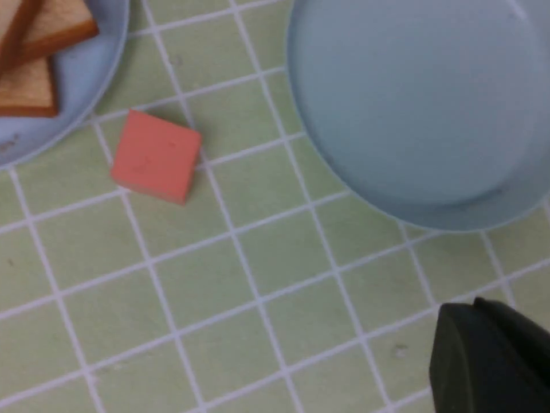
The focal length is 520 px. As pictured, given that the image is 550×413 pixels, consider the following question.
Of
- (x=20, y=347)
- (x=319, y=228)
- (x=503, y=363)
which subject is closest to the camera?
(x=503, y=363)

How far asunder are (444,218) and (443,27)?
129 mm

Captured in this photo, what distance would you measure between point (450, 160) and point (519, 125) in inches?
2.27

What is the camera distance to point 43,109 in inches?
10.65

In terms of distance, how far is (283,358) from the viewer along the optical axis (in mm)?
286

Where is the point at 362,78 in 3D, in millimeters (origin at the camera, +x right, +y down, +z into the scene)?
(55, -80, 325)

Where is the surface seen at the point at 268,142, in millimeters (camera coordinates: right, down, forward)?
(-4, -38, 307)

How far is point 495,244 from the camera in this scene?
327mm

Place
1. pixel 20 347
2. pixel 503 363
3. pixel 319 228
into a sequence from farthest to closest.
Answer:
pixel 319 228
pixel 20 347
pixel 503 363

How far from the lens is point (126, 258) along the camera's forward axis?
0.914ft

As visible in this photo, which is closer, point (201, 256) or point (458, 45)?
point (201, 256)

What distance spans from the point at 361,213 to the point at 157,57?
0.15 m

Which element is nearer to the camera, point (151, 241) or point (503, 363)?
point (503, 363)

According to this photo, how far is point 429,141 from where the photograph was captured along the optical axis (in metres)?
0.33

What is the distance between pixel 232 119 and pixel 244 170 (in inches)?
1.25

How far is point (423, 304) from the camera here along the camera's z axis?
309 mm

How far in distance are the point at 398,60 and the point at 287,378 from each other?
20.7 cm

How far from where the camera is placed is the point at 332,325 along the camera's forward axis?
295 mm

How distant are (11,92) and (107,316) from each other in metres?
0.12

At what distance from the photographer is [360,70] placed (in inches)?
12.80

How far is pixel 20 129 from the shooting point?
0.27m

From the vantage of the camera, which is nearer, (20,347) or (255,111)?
(20,347)

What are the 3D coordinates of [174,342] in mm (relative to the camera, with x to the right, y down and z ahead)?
(-54, 73, 276)
